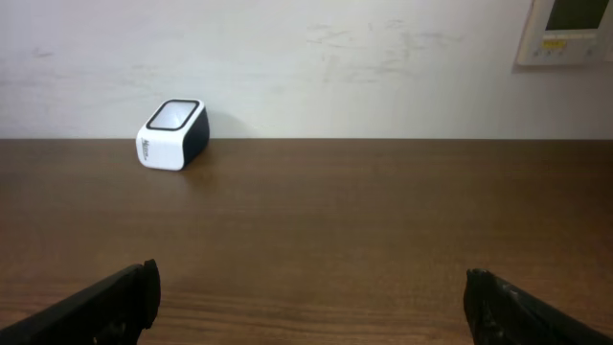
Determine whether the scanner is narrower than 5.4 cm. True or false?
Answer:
false
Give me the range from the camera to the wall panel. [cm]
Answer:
54.0 cm
